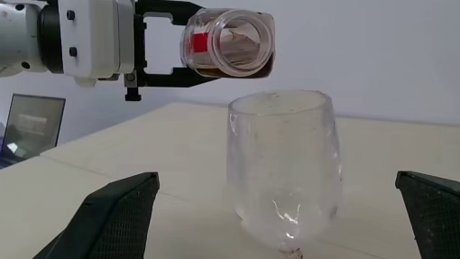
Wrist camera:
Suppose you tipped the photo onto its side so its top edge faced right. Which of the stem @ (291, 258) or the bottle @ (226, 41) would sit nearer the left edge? the stem
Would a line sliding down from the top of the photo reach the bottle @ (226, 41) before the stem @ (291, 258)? yes
